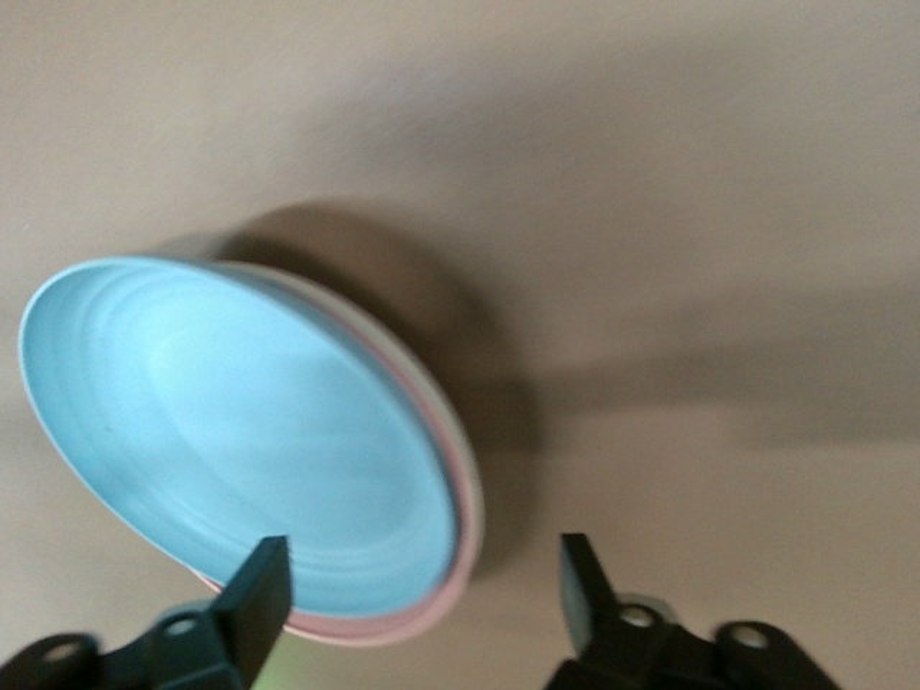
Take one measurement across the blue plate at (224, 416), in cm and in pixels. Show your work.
True size ≈ 19.9 cm
Edges: (38, 293), (448, 566)
Apparent size = √((448 - 38)² + (566 - 293)²) = 493 px
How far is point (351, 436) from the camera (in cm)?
23.2
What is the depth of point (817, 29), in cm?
13.7
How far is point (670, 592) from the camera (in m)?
0.24
